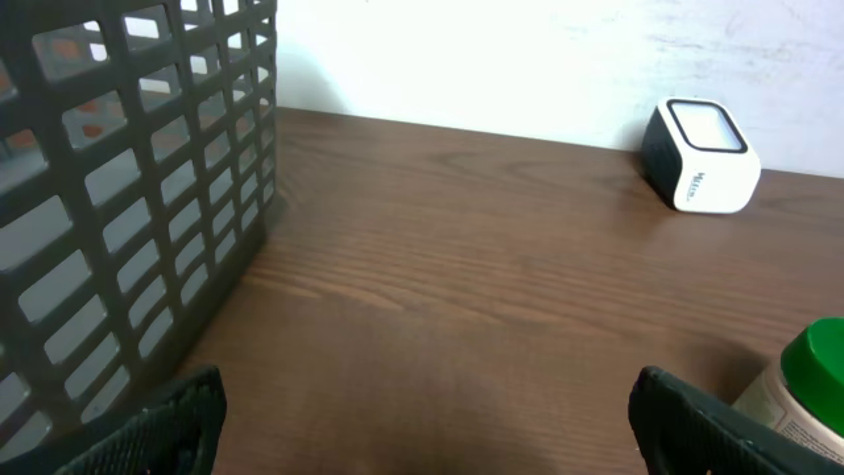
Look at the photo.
### need to line the fingers up with the bottle at (793, 400), which way, left or right? Answer in a sentence.
The bottle at (793, 400) lies to the gripper's right.

### up or down in the cam view to aim at the bottle at (793, 400)
Answer in a sentence.
In the camera picture, the vertical way to aim at the bottle at (793, 400) is down.

### Is the bottle at (793, 400) beyond where the jaws end up after a 4.2in advance along their pointing direction?
No

